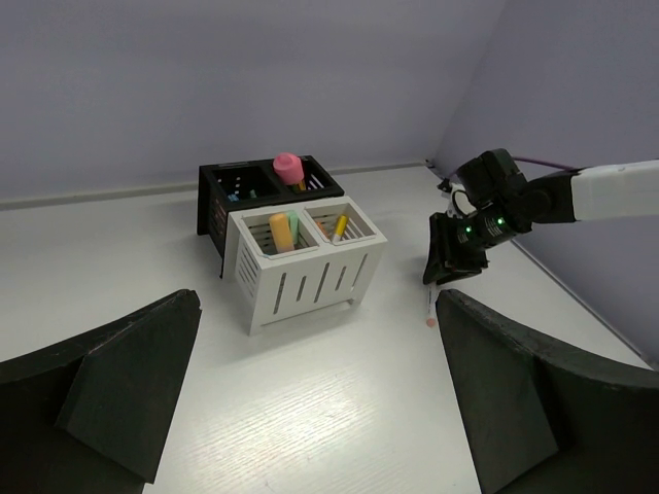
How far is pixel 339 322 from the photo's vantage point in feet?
1.94

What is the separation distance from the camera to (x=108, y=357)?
0.300 feet

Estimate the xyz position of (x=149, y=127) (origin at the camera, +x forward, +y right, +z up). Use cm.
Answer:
(66.3, -30.3, 20.8)

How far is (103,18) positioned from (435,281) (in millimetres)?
620

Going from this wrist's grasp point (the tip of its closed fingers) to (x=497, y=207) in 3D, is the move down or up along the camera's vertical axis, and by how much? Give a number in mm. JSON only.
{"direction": "up", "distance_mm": 77}

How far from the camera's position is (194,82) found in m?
0.65

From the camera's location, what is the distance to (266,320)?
1.742 ft

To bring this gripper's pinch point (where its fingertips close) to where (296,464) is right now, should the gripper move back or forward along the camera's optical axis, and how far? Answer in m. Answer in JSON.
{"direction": "forward", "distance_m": 0.283}

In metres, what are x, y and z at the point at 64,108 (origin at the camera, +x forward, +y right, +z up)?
(0.583, -0.393, 0.211)

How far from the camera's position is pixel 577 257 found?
2.681 feet

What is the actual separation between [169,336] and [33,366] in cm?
4.9

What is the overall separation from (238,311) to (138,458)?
0.47 meters

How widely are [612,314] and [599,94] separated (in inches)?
16.46

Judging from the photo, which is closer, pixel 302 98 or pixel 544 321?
pixel 544 321

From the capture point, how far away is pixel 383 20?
29.15 inches

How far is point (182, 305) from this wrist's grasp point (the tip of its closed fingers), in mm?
47

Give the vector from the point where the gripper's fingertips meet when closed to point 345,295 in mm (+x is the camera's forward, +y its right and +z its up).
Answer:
(443, 25, -47)

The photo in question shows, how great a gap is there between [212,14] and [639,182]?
598 mm

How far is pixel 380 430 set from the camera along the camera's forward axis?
48.3 centimetres

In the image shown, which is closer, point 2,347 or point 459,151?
point 2,347

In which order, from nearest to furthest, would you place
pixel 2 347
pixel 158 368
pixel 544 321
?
pixel 158 368 → pixel 2 347 → pixel 544 321

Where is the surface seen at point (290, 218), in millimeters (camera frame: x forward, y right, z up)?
(526, -54, 44)

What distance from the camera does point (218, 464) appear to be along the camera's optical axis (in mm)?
413

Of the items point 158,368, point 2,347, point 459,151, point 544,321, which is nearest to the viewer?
point 158,368

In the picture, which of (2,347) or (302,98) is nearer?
(2,347)

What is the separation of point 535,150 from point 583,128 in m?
0.10

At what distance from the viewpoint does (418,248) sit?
2.533ft
